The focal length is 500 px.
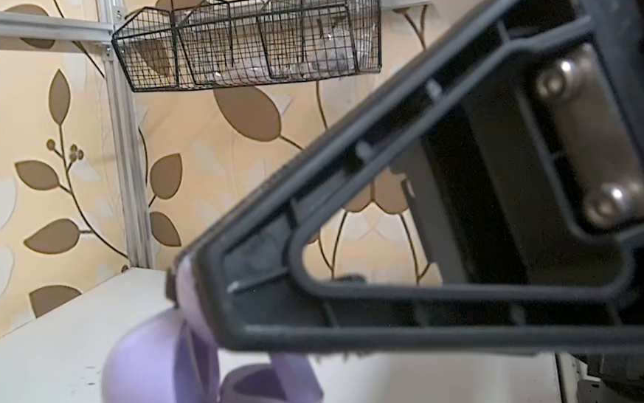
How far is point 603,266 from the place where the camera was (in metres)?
0.095

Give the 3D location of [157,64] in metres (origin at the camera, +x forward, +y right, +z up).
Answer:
(0.812, -0.280, 0.215)

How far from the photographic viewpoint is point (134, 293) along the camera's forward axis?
2.556 feet

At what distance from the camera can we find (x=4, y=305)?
68.4 centimetres

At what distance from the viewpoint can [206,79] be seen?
73.8cm

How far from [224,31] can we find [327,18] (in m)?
0.163

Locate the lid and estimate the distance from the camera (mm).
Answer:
(150,398), 76 mm

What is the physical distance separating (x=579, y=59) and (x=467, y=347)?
56mm

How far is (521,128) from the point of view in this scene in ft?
0.336

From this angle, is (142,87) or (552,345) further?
(142,87)

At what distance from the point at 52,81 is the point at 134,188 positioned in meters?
0.234

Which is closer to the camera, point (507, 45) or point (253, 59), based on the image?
point (507, 45)

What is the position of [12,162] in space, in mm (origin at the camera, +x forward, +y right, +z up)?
(694, -465, 54)

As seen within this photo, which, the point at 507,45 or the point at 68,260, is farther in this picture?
the point at 68,260

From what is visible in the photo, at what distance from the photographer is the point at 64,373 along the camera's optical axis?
56.1 centimetres

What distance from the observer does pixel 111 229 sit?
0.887m

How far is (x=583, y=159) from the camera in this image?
0.102 metres

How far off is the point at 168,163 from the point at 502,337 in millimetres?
888

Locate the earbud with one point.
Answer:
(295, 394)
